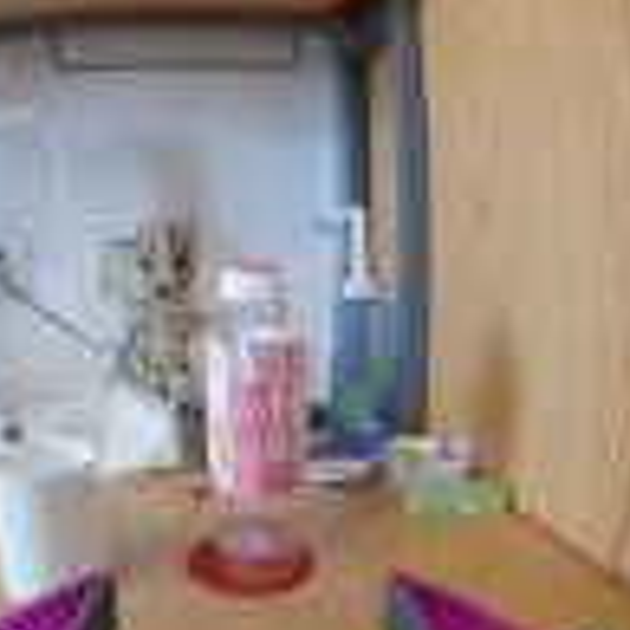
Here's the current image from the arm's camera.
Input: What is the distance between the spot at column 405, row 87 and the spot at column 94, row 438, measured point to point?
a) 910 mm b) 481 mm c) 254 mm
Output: b
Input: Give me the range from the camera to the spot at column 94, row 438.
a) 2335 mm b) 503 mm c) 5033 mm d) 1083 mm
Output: b
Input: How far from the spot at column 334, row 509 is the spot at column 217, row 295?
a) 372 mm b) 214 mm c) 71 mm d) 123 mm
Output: a
